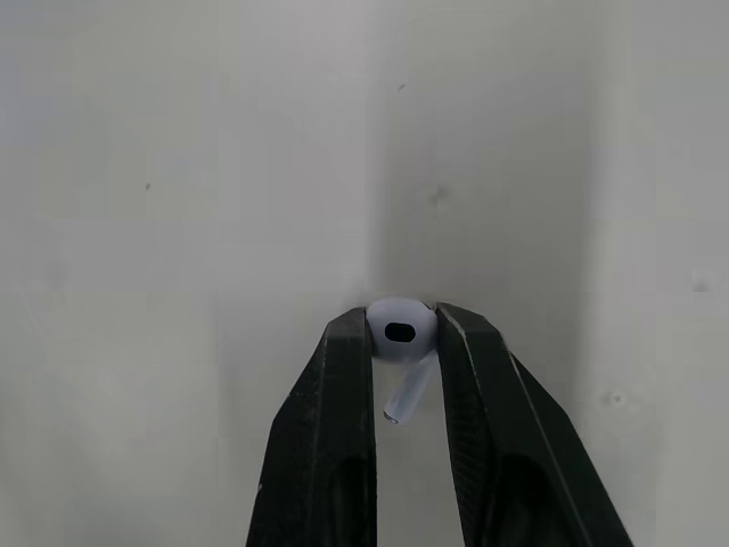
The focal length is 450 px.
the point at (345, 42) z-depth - 92 mm
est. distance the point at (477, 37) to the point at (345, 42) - 27 mm
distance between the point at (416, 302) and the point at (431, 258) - 14 mm
